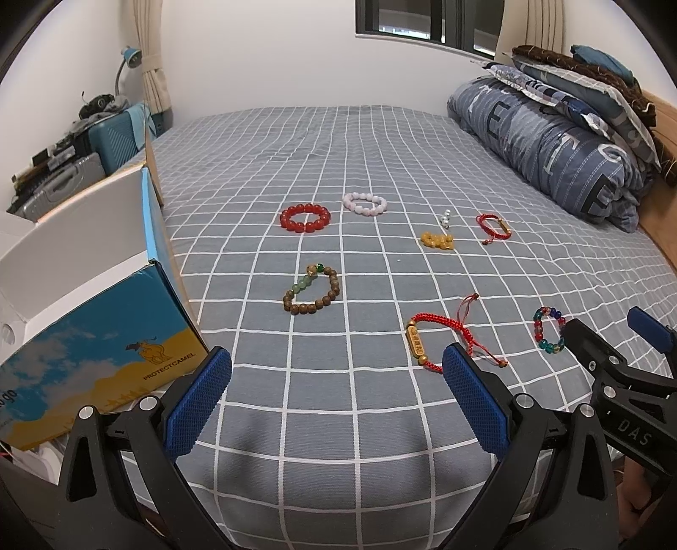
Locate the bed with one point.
381,144

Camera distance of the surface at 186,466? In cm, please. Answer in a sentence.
The z-distance from the camera to the surface at 186,466 is 12.8 cm.

